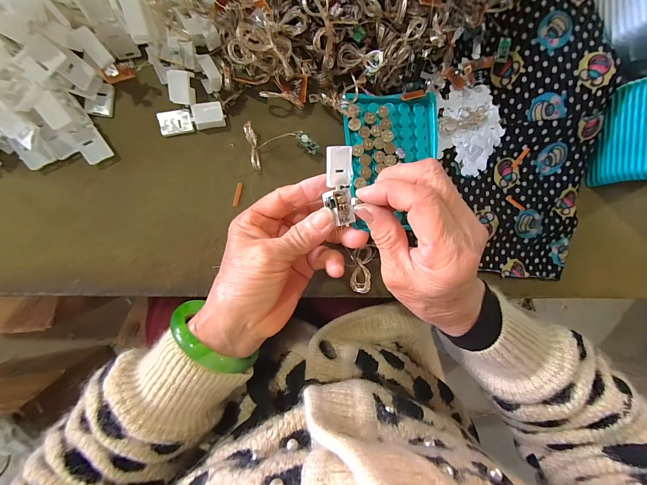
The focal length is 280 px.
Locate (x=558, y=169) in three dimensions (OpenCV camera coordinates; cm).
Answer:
(25.0, -7.8, 29.9)

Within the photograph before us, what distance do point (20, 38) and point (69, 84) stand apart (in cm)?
3.5

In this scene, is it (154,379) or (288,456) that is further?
(154,379)

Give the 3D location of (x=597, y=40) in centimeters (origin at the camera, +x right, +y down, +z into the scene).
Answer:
(25.9, -19.1, 26.5)

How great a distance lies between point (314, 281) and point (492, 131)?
24.0 centimetres

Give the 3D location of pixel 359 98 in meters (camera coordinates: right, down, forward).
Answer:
(0.034, -0.135, 0.262)

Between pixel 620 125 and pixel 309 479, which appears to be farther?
pixel 620 125

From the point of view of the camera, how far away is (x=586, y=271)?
32.7cm

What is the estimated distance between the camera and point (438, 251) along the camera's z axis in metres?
0.156

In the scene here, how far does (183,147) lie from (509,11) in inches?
13.55

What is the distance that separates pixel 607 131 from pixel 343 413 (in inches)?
15.26

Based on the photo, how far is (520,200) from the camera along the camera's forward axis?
0.296 meters

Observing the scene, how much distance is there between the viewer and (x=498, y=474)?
0.162 meters

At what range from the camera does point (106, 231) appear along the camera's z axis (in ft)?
0.792

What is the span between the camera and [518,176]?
298mm

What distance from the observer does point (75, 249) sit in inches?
9.29

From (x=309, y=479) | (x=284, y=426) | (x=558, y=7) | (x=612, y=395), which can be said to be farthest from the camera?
(x=558, y=7)

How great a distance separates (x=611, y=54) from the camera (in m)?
0.263

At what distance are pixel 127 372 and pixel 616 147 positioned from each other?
50.9 cm

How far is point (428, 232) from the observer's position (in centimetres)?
15.7

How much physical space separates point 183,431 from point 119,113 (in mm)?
264

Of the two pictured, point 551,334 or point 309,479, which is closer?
point 309,479

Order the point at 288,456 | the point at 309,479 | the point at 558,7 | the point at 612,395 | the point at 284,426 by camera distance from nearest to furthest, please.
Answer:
the point at 309,479 → the point at 288,456 → the point at 284,426 → the point at 612,395 → the point at 558,7
